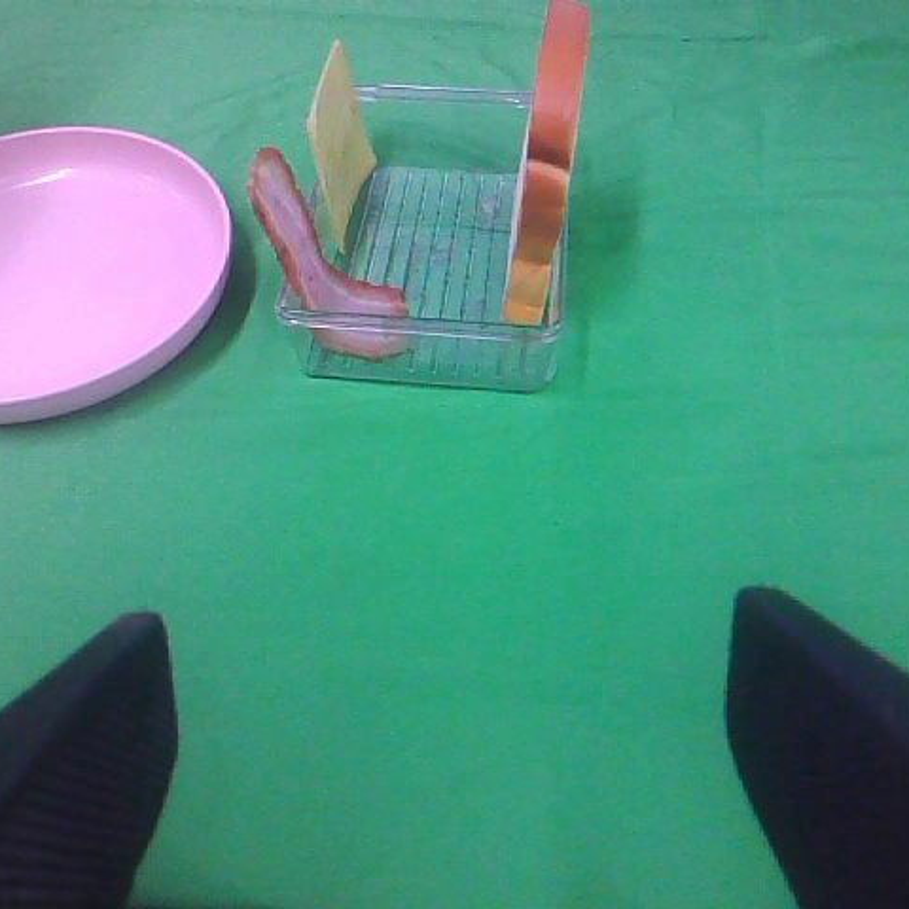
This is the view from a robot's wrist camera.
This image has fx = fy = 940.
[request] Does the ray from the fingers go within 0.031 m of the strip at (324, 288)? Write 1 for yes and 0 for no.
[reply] 0
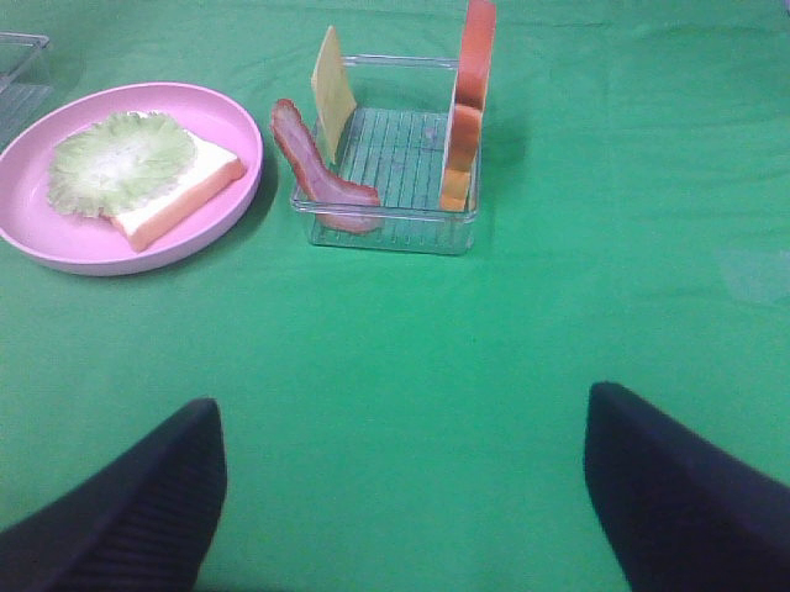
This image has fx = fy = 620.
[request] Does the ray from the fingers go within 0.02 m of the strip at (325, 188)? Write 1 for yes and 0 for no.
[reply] 0
